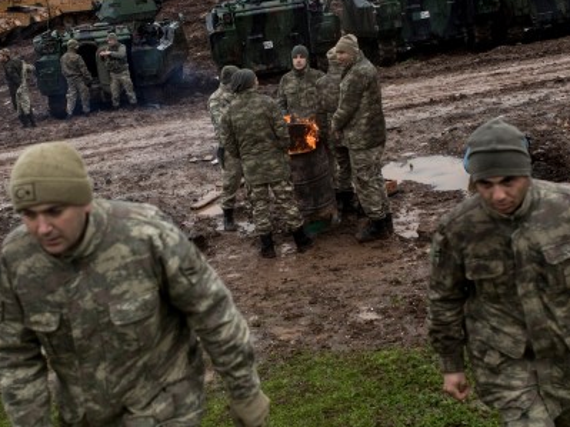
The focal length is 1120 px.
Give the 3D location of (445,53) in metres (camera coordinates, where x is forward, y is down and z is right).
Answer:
(22.30, -3.19, 3.19)

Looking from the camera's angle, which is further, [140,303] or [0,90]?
[0,90]

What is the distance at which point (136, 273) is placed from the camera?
3878 mm

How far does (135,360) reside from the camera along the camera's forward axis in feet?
13.0

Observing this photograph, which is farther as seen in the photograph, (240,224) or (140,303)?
(240,224)

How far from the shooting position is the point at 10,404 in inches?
160

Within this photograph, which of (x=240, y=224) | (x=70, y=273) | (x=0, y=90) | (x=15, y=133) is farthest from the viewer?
(x=0, y=90)

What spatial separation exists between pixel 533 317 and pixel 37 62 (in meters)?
18.5

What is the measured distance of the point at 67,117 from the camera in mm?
22000

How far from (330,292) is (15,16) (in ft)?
88.4

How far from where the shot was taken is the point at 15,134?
820 inches

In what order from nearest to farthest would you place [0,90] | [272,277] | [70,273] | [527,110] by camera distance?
[70,273] → [272,277] → [527,110] → [0,90]

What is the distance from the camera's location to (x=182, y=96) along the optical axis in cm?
2294

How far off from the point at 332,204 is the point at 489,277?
23.0 feet

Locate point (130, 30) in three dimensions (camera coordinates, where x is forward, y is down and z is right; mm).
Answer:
(23252, -3778, -3186)

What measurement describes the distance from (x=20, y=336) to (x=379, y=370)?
3.83 metres

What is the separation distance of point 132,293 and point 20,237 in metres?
0.44

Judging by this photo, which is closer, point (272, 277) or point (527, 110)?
point (272, 277)

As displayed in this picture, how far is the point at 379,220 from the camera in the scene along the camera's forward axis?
419 inches

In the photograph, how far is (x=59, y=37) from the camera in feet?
73.1

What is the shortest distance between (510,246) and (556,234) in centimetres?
17

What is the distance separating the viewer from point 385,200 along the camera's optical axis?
10.6 metres

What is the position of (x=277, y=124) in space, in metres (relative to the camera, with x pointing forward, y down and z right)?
(10.20, -0.80, -0.06)
